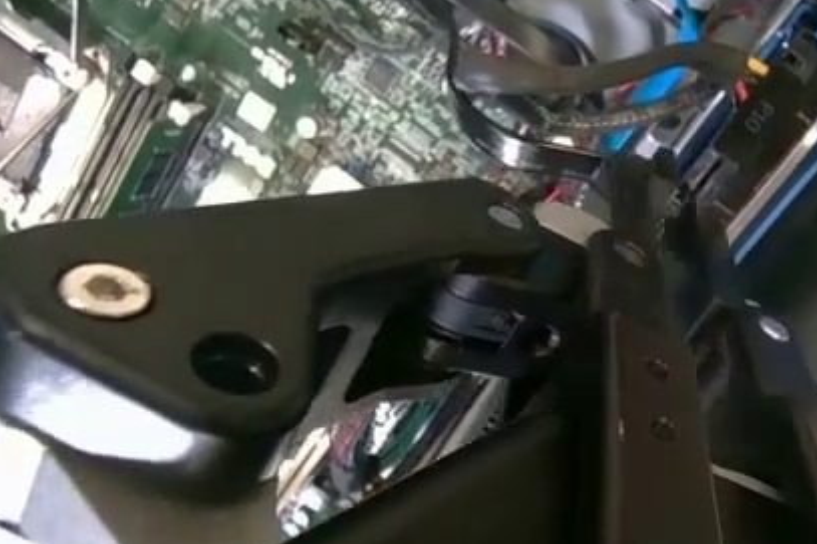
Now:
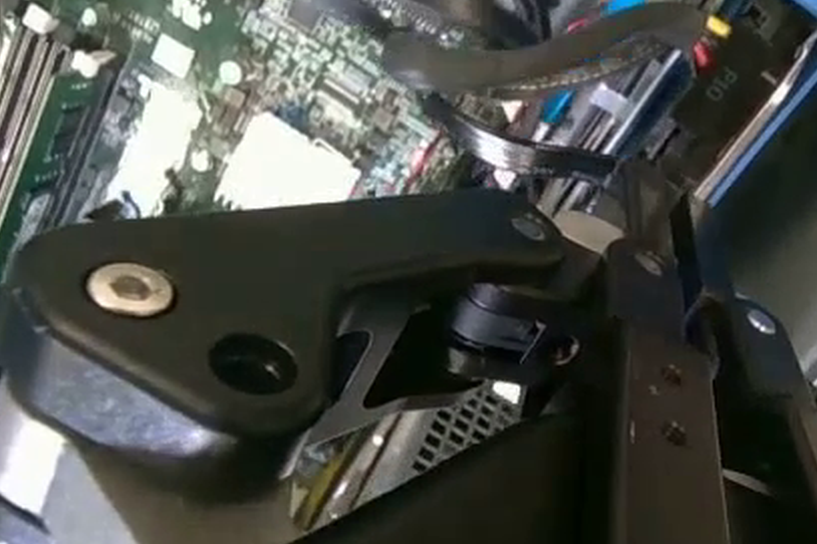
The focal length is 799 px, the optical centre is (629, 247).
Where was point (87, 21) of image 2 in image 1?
[186, 76]
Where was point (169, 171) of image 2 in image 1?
hidden
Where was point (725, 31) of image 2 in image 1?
[764, 70]
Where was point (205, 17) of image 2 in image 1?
[290, 77]
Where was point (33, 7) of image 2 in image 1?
[141, 61]
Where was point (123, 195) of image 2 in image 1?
hidden
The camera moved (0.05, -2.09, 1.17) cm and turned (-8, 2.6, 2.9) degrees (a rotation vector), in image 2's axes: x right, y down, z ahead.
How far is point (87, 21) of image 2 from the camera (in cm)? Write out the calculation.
In image 1: (186, 76)
Lens distortion: too large to triangulate
Depth by eye ~ 29.6 cm
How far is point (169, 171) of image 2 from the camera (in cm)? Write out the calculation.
In image 1: hidden, so can't triangulate
Depth by eye ~ 32.6 cm
